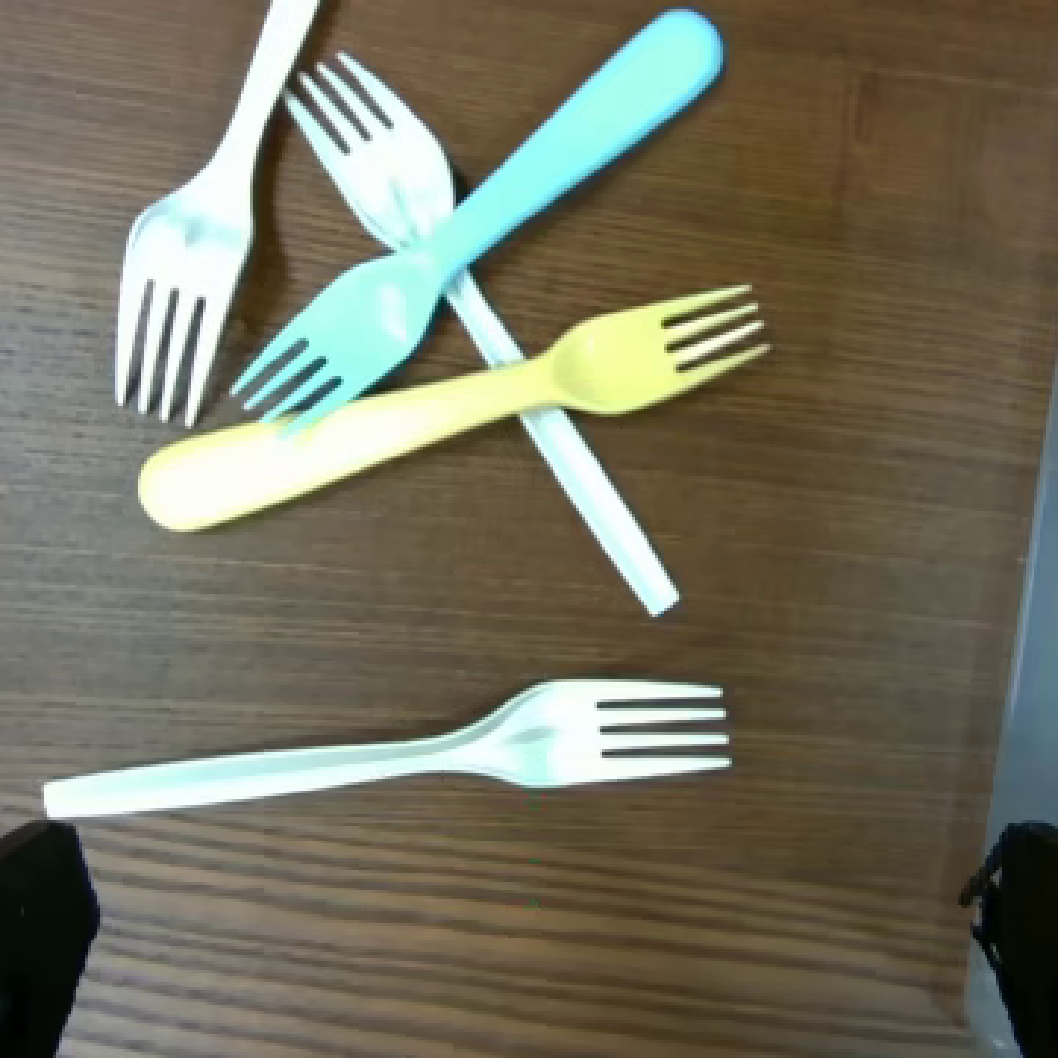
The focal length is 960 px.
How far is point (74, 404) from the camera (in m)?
0.236
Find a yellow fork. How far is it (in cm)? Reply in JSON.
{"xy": [224, 474], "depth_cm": 23.3}
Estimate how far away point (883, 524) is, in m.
0.256
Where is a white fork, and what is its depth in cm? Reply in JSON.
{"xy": [542, 745], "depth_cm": 24.1}
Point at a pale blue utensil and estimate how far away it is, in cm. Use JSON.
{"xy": [354, 336], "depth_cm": 23.2}
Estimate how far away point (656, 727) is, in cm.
24.6
